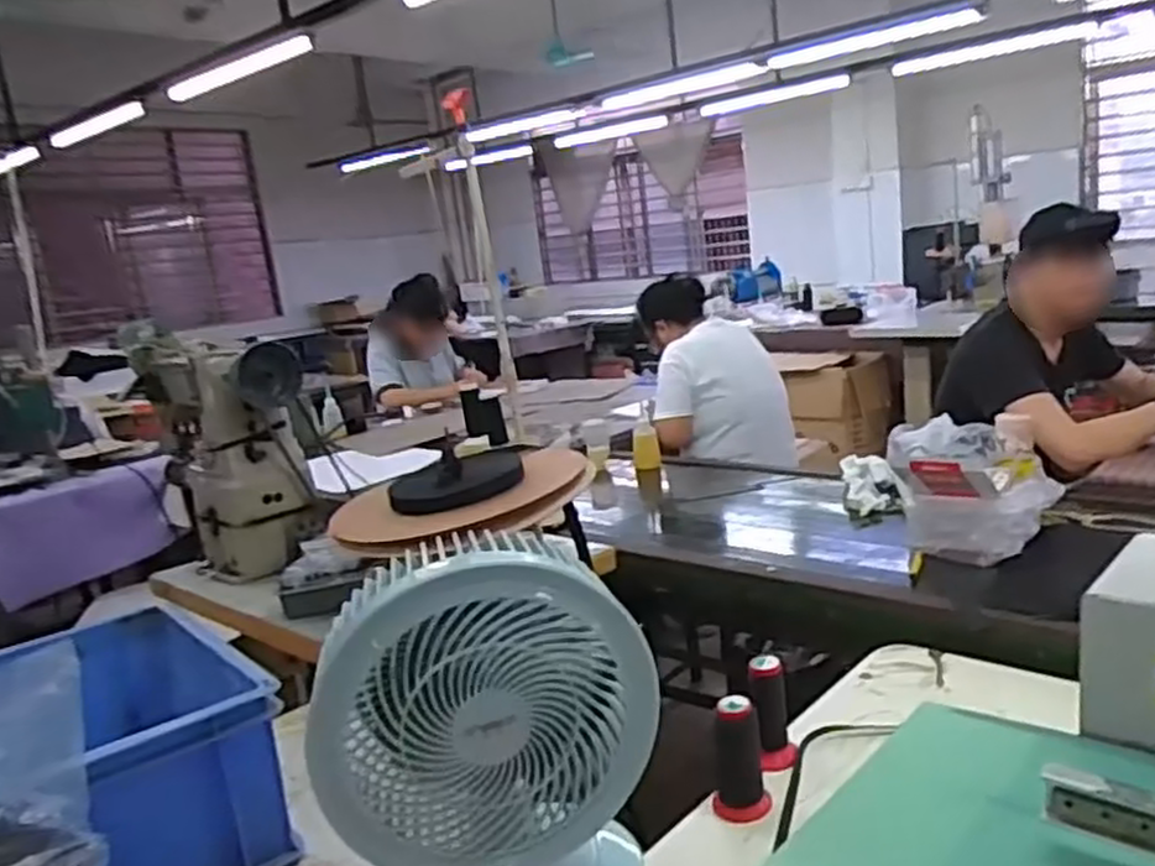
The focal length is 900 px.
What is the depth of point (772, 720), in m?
0.97
